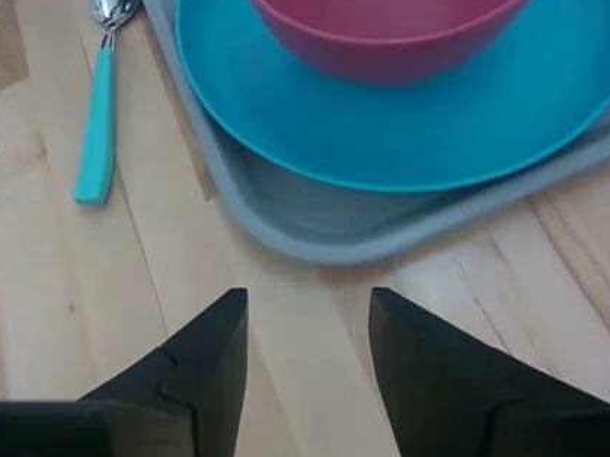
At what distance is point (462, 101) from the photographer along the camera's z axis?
27.3 cm

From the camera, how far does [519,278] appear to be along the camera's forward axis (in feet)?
0.801

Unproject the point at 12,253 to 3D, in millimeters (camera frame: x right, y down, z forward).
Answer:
(-178, 16, 272)

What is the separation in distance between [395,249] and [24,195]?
0.229 metres

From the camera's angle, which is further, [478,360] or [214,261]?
[214,261]

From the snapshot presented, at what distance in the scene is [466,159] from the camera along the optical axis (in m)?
0.254

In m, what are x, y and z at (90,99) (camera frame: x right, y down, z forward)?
(-0.137, -0.082, 0.291)

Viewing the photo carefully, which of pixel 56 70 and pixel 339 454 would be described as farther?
pixel 56 70

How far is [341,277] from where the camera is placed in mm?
251

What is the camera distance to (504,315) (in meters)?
0.239

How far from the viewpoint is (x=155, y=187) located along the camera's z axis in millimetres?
279

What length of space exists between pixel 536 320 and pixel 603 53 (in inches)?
5.64

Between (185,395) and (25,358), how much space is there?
24.3 centimetres

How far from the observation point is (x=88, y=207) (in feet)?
0.912

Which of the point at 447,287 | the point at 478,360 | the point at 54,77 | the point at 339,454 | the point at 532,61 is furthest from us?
the point at 54,77

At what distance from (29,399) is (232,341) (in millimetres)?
226

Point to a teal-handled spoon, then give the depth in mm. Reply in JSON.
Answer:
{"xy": [99, 92], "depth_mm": 292}

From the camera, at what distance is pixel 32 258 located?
0.270m
